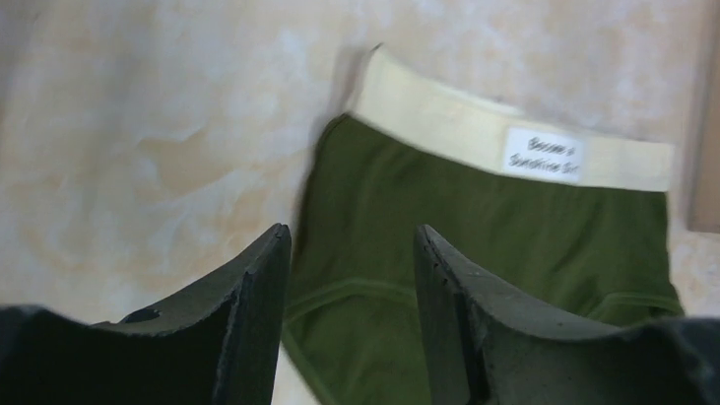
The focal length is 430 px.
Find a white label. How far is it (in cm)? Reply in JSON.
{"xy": [542, 155], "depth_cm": 28.3}
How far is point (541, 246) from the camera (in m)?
0.279
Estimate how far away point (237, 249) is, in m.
0.206
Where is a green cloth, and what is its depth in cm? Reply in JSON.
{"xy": [568, 238], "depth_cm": 28.9}
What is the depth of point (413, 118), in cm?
24.5
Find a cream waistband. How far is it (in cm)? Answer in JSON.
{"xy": [473, 130], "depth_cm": 26.1}
